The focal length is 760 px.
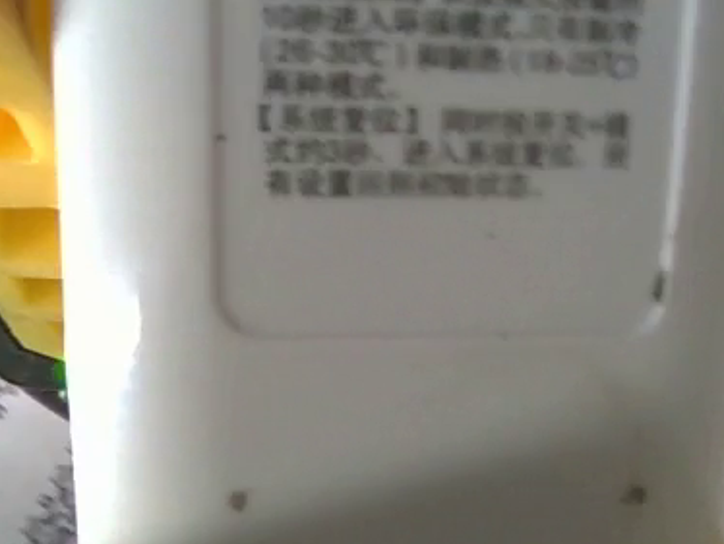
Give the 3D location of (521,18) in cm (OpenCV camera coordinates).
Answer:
(1.1, -1.8, 5.4)

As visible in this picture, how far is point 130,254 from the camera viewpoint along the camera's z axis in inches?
2.15

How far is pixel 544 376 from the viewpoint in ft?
0.190

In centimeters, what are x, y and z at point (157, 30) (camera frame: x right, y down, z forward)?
(-1.4, -1.6, 5.2)

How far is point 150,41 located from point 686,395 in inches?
1.88

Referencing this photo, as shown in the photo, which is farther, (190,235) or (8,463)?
(8,463)

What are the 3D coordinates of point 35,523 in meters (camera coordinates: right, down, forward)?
(-0.339, 0.262, 0.801)

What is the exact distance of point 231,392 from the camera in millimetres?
56

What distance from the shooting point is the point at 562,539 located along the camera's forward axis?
0.194 ft

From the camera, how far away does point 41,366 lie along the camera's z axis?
100 millimetres

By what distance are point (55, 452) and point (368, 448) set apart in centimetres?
80.5

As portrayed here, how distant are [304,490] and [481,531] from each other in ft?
0.046

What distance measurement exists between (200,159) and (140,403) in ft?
0.061

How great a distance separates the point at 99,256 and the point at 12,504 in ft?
2.783

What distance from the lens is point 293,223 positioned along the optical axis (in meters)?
0.055

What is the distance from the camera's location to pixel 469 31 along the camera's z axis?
0.054 meters

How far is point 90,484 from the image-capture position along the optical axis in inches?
2.40

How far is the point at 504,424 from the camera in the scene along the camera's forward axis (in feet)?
0.190

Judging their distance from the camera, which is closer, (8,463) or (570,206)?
(570,206)

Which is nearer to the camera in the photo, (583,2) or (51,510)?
(583,2)
